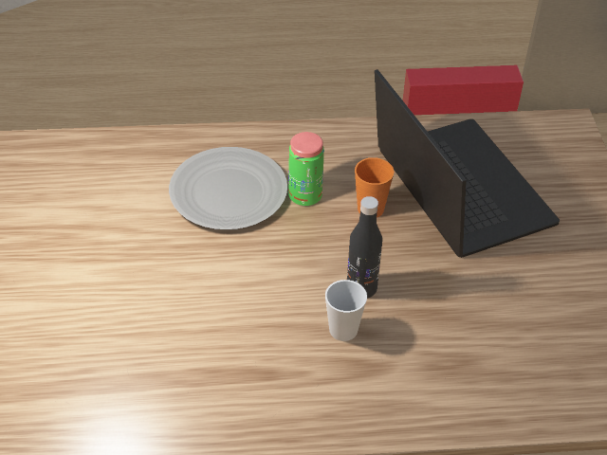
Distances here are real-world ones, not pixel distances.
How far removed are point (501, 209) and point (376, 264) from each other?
363mm

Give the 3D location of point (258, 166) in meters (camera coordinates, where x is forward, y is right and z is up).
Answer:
(2.112, -0.097, 0.131)

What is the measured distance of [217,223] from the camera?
1991 mm

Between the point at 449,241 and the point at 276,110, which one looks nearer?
the point at 449,241

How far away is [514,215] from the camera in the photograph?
2.022m

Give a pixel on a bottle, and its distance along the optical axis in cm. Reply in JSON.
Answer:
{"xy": [365, 248], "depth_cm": 177.8}

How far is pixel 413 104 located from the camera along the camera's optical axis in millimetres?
3241

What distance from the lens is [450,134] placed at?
2.193 metres

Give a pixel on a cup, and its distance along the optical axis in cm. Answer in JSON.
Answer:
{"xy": [344, 300], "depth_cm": 181.1}

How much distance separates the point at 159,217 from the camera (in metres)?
2.019

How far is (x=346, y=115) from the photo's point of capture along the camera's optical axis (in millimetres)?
3690

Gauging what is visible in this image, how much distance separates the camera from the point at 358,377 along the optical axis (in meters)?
1.755

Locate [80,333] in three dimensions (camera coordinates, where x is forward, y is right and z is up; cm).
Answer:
(181.3, -41.1, -19.5)

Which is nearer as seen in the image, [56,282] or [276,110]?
[56,282]

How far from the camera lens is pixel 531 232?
199.6 cm

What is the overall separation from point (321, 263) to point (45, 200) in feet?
1.960

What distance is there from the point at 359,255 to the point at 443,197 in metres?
0.229

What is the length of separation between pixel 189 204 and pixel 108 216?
166 mm

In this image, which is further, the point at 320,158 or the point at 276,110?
the point at 276,110
